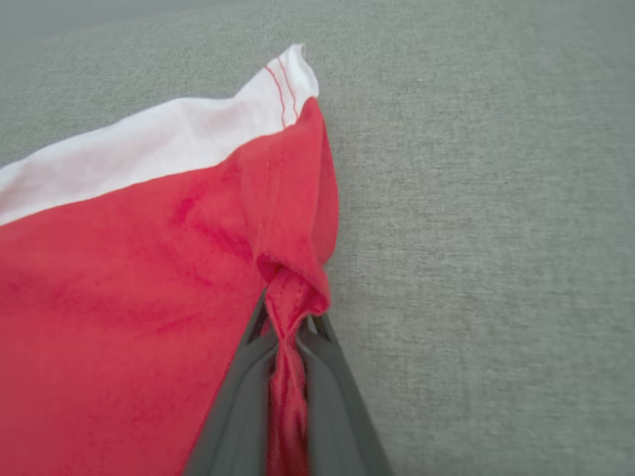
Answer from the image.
The depth of the surface at [370, 46] is 18 cm.
Measured from the camera, the farther of the surface at [520, 142] and the surface at [403, 328] is the surface at [520, 142].
The surface at [532, 171] sits 13 cm from the camera.
Out of the surface at [470, 139] and the surface at [136, 26], the one further from the camera is the surface at [136, 26].
The surface at [360, 344] is at a depth of 10 cm.
